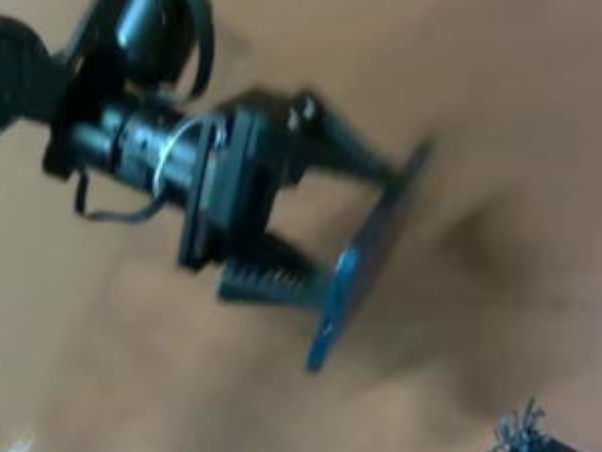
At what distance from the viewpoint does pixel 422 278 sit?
0.470 meters

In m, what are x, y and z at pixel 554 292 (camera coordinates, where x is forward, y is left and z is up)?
(0.386, -0.137, -0.036)

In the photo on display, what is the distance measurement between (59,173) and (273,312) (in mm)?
255

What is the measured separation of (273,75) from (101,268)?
400 mm

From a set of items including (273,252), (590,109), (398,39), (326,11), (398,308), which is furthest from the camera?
(326,11)

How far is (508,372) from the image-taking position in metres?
0.381

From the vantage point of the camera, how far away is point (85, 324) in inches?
38.20

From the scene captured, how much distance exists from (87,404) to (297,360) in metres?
0.404

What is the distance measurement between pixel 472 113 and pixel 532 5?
9.8 centimetres

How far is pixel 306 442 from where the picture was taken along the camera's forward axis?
470mm

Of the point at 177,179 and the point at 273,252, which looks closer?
the point at 177,179

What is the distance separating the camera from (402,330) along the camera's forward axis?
458 mm

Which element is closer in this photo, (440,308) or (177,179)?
(177,179)

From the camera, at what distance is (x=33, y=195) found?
3.044 ft

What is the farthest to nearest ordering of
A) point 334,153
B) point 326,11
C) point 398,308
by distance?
1. point 326,11
2. point 398,308
3. point 334,153

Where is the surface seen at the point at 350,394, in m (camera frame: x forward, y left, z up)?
(0.463, -0.032, -0.117)

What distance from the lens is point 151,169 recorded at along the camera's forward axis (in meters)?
0.361

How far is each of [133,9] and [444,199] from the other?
0.851 feet

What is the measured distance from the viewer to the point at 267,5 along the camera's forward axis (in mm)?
864

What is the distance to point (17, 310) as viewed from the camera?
940 millimetres

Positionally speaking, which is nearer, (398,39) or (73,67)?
(73,67)

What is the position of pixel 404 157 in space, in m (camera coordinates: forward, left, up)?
(0.559, -0.082, 0.056)

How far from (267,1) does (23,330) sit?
1.970 ft
